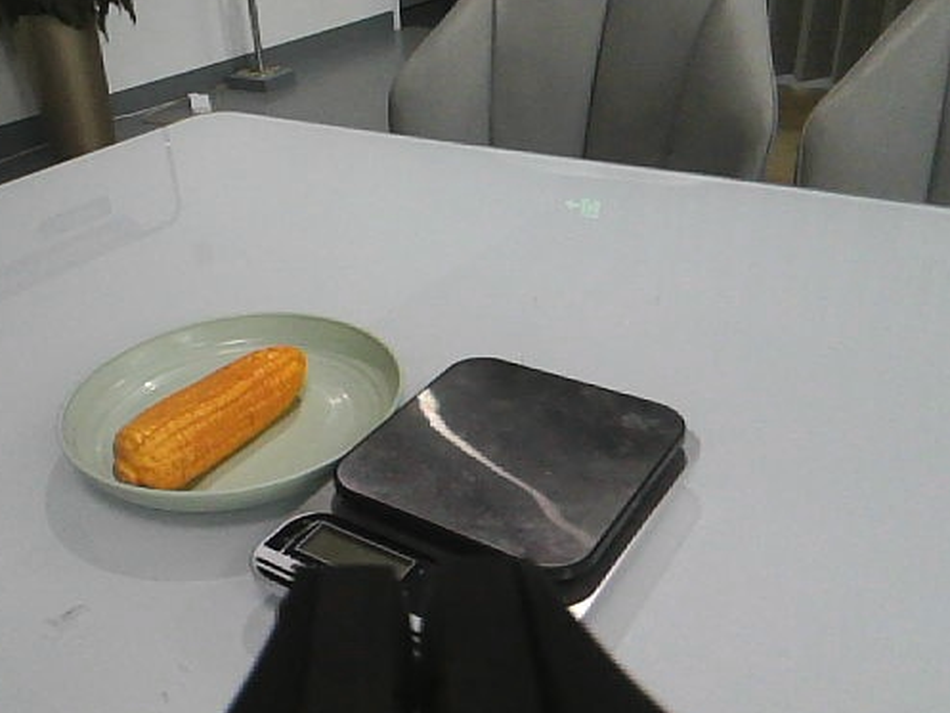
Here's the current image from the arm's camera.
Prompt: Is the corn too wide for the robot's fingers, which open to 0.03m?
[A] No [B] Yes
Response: [B] Yes

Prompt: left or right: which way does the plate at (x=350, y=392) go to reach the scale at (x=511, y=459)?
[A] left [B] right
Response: [B] right

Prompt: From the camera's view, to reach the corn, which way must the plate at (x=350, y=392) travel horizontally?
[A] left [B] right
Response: [A] left

